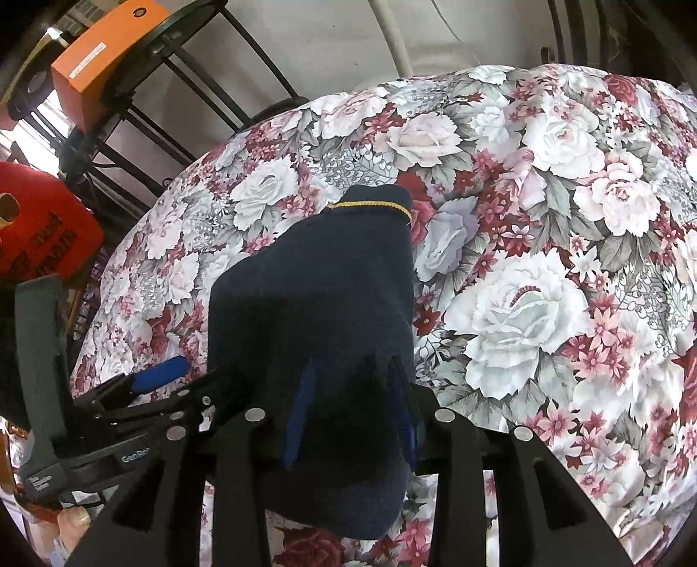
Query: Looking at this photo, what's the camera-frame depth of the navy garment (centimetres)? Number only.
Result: 15.8
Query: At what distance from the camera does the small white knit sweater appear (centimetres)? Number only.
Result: small white knit sweater not visible
